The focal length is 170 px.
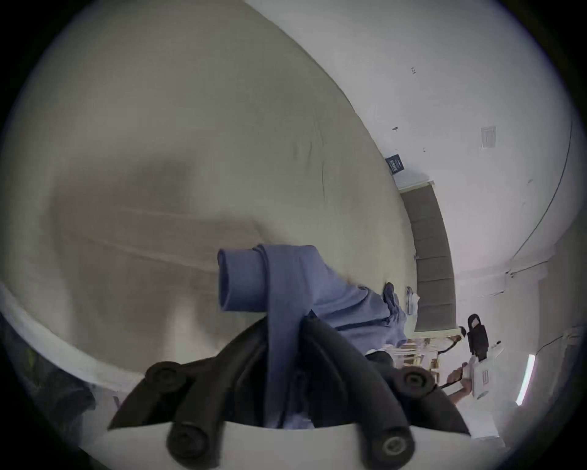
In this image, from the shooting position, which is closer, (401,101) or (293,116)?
(293,116)

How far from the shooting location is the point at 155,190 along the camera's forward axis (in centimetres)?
10.5

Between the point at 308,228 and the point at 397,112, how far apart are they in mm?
1126

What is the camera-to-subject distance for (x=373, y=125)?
0.91 m

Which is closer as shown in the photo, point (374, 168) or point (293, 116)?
point (293, 116)

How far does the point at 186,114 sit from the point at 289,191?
15.8cm

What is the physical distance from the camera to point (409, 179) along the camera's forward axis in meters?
1.23

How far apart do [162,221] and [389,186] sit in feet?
3.55

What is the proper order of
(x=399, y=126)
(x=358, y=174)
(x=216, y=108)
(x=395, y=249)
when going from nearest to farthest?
1. (x=216, y=108)
2. (x=358, y=174)
3. (x=395, y=249)
4. (x=399, y=126)

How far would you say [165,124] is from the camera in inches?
4.35

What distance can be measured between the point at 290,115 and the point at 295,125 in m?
0.02

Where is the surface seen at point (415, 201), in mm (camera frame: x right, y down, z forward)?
(988, -274, 1163)

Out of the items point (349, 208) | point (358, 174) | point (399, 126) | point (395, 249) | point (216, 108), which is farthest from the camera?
point (399, 126)

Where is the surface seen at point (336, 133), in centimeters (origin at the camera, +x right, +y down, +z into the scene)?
(12.0, -28.8, 42.4)

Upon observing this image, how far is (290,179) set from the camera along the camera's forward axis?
0.23 m

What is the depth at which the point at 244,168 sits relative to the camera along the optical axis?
0.579ft

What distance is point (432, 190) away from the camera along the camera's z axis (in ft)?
3.60

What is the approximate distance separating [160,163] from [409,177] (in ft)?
5.32

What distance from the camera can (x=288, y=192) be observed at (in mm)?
222

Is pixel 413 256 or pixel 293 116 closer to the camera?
pixel 293 116

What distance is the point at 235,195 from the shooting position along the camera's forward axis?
0.16 meters

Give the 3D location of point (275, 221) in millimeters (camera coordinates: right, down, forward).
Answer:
(-20, -16, 196)

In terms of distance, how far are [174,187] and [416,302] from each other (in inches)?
48.00
